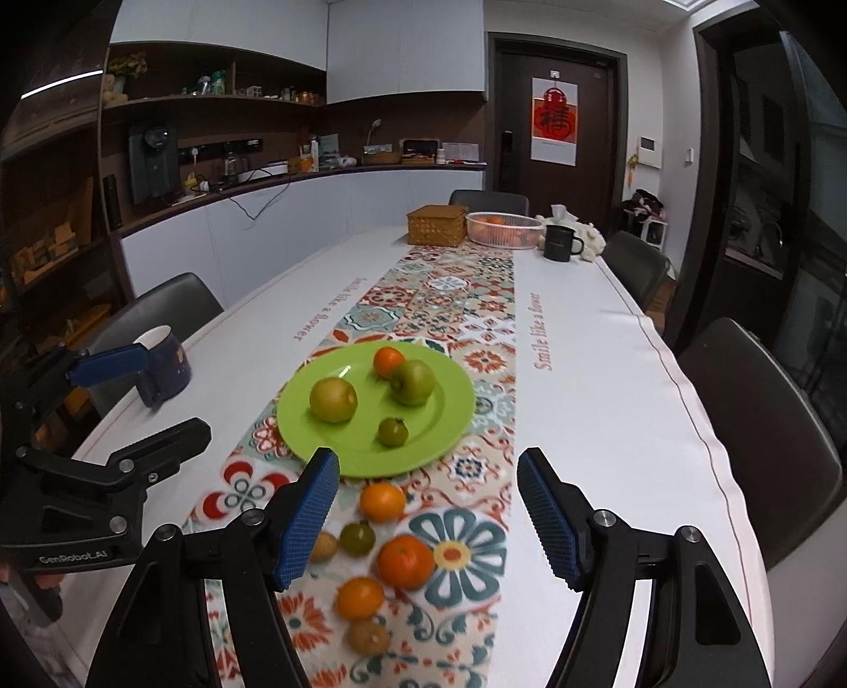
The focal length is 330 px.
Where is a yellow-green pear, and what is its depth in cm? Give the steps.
Location: (332, 400)
Opposite edges: (309, 400), (358, 400)
Size in pixels = 358 − 309 = 49 px
Real size ≈ 5.0 cm
Distance from the camera = focal length × real size / size in pixels = 330 × 5.0 / 49 = 33.7 cm
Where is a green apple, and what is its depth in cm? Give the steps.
Location: (412, 381)
Opposite edges: (398, 402), (425, 363)
Size in pixels = √((425 − 398)² + (402 − 363)²) = 47 px
Real size ≈ 5.2 cm
Distance from the camera = focal length × real size / size in pixels = 330 × 5.2 / 47 = 36.5 cm
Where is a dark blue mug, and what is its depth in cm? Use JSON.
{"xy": [164, 360], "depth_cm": 34.7}
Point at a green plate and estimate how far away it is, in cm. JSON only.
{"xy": [450, 418], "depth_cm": 33.4}
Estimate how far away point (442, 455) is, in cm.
31.4
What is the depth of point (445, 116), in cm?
174.5
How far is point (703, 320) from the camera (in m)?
1.44
